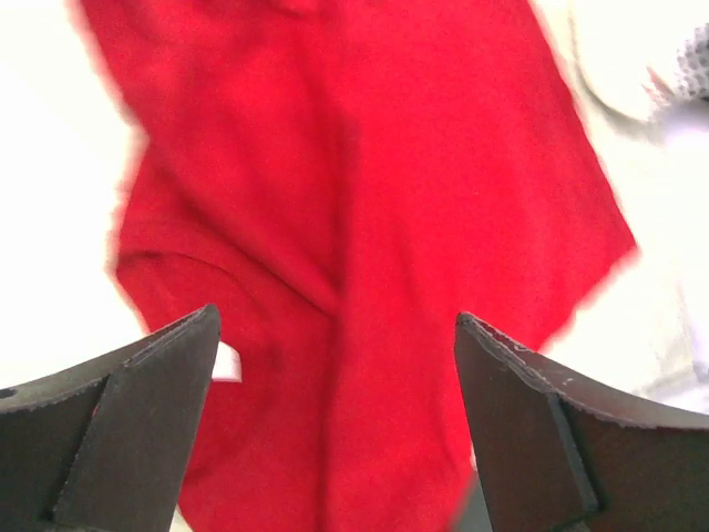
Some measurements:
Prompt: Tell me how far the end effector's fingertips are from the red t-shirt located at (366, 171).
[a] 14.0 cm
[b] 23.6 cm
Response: [b]

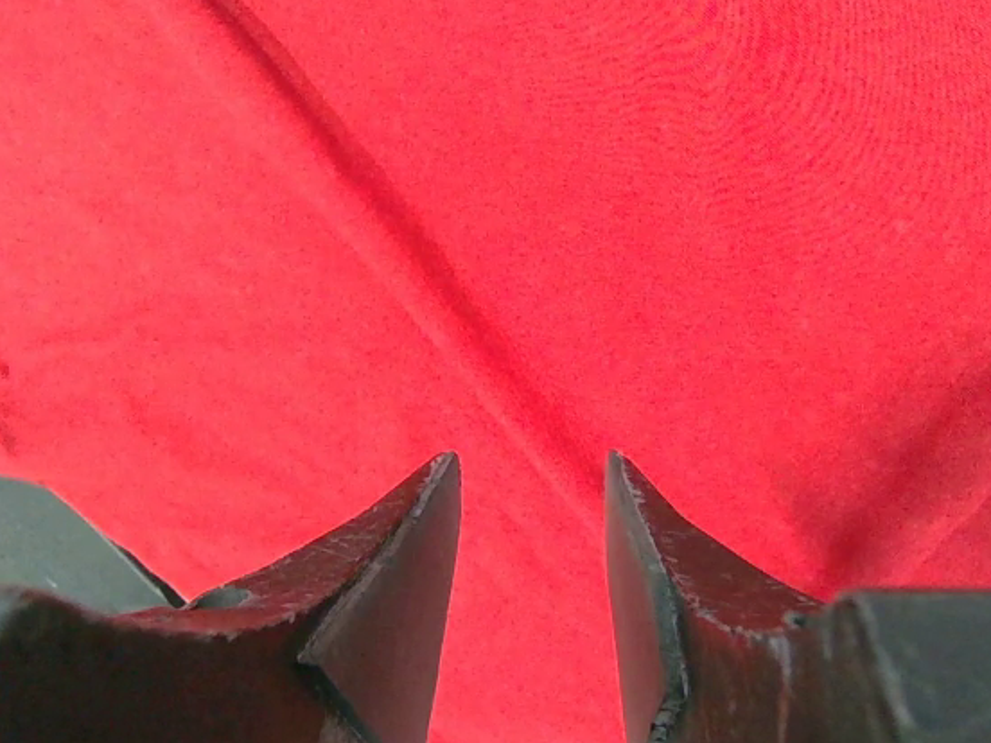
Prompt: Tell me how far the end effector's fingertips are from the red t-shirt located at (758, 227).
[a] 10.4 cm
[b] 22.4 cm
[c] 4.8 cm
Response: [a]

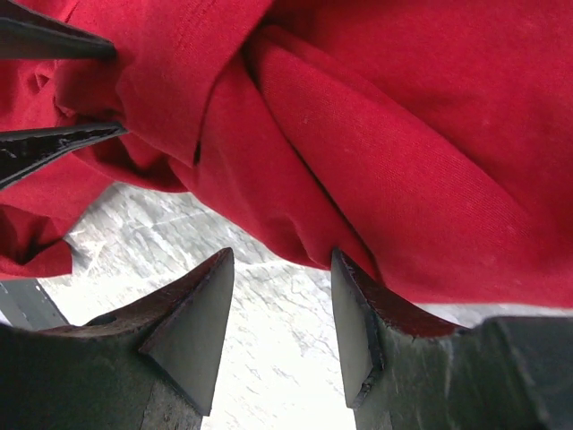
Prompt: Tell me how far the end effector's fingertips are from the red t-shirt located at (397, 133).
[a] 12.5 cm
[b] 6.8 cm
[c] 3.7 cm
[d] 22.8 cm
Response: [b]

